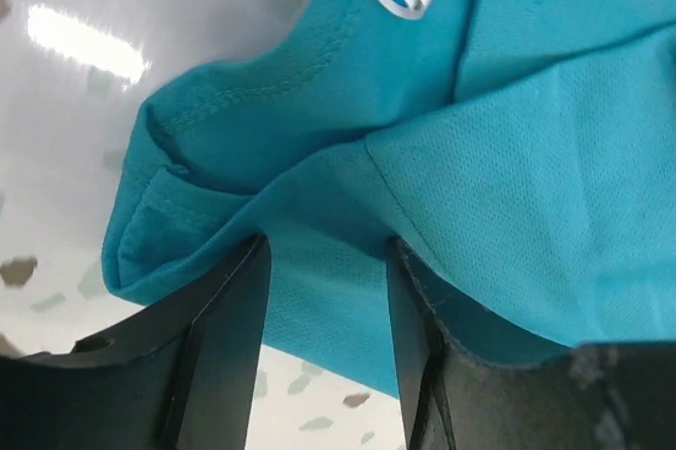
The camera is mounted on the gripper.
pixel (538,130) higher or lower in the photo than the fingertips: Higher.
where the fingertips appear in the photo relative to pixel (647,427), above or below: Above.
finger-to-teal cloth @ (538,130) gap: 7.2 cm.
